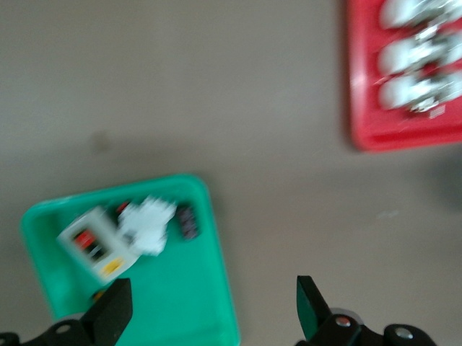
Which way is the green tray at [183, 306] from the fingertips, left or right, and how far, in centimeters?
7.4 left
How far must the end effector move forward until its tips are level with the green tray, in centimeters? Number only.
29.2
Tell me whether the hand should shift up or down, as the wrist camera sees it, to point at the green tray.
down
